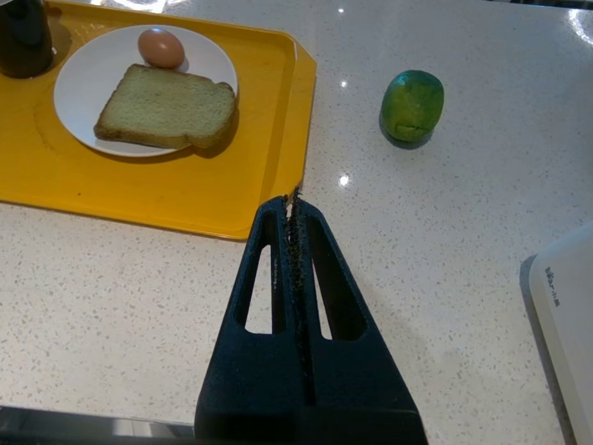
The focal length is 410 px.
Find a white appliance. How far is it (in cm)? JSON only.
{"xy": [592, 277], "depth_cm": 30.1}
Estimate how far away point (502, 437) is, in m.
0.330
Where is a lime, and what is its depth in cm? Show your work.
Position in the image: (415, 95)
Edges: (403, 140), (420, 71)
Apparent size = √((420 − 403)² + (140 − 71)²) = 71 px
Real size ≈ 7.2 cm
Depth = focal length × real size ÷ apparent size = 410 × 7.2 ÷ 71 = 41.6 cm
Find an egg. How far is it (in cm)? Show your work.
Position in the image: (158, 43)
Edges: (144, 32), (178, 66)
Apparent size = √((178 − 144)² + (66 − 32)²) = 48 px
Real size ≈ 5.4 cm
Depth = focal length × real size ÷ apparent size = 410 × 5.4 ÷ 48 = 46.1 cm
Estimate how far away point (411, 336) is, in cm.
36.2
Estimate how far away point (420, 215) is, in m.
0.419
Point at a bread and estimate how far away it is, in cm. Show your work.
Position in the image: (167, 110)
Edges: (108, 99), (232, 121)
Apparent size = √((232 − 108)² + (121 − 99)²) = 126 px
Real size ≈ 13.8 cm
Depth = focal length × real size ÷ apparent size = 410 × 13.8 ÷ 126 = 44.9 cm
